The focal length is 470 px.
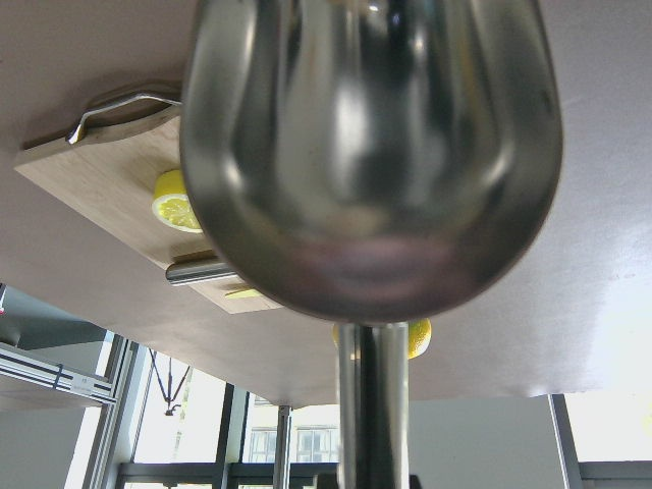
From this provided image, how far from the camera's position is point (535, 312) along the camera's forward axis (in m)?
0.639

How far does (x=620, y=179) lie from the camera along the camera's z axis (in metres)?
0.388

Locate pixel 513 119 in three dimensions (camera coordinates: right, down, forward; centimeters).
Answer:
(4.2, -2.8, 10.5)

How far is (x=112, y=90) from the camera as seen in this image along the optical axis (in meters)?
0.321

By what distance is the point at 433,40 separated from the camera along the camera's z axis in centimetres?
9.6

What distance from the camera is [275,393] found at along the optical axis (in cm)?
111.6

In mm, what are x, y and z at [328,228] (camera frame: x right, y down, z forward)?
(0, -3, 101)

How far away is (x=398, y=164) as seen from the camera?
0.098 m

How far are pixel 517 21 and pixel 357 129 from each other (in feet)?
0.145

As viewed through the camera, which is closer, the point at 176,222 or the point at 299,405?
the point at 176,222

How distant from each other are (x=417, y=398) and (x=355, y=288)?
1.096 metres

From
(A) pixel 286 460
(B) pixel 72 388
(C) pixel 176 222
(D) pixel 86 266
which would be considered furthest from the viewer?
(B) pixel 72 388

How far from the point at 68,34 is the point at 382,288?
0.922 feet

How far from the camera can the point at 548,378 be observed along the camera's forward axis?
3.032 feet

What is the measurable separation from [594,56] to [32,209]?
1.589ft

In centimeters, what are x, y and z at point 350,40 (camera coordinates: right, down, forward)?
(0.5, -4.1, 9.6)

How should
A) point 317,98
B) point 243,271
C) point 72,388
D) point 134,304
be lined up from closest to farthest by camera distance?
point 317,98 < point 243,271 < point 134,304 < point 72,388

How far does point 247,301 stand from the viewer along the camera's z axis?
0.585 m

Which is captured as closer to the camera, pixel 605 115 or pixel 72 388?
pixel 605 115

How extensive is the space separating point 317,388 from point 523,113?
3.349ft

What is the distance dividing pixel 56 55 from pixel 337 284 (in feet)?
0.949

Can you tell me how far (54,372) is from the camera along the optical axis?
1283 mm

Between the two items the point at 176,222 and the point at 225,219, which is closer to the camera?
the point at 225,219
